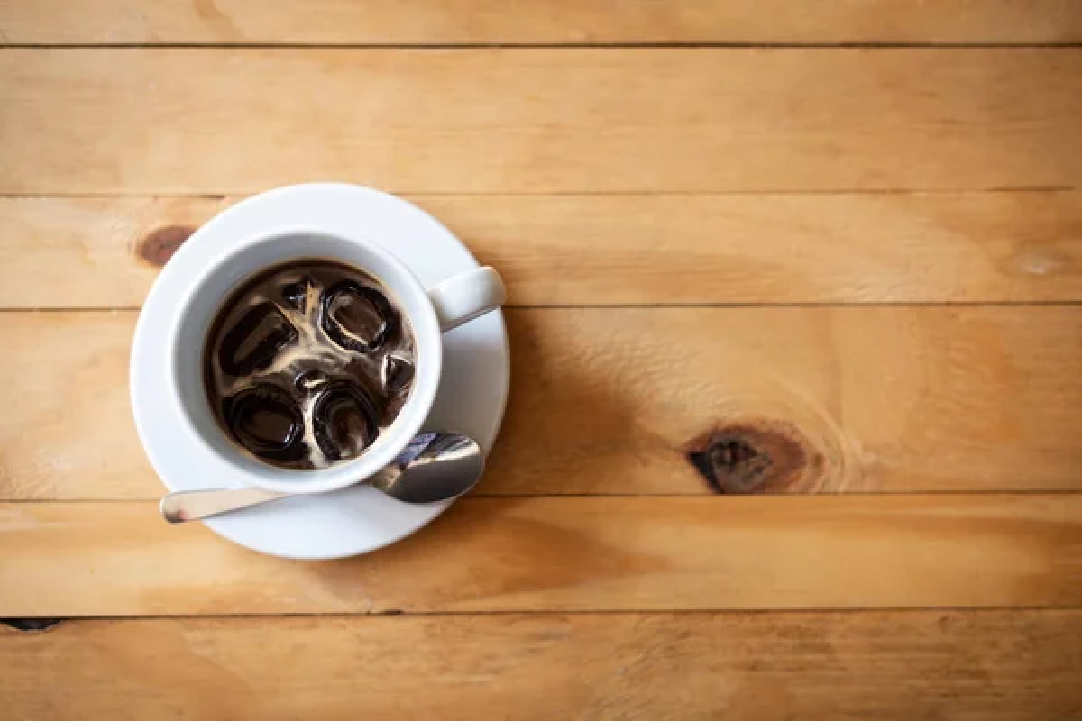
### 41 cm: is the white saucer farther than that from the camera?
Yes

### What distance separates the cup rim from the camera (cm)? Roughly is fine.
47 cm

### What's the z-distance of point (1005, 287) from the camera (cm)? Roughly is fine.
59 cm

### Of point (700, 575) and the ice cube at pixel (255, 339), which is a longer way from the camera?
Point (700, 575)

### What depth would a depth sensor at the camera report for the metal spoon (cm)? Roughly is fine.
52 cm

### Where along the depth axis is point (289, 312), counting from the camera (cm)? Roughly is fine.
50 cm

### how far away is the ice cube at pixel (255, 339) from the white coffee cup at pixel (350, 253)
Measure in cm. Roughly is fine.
5 cm

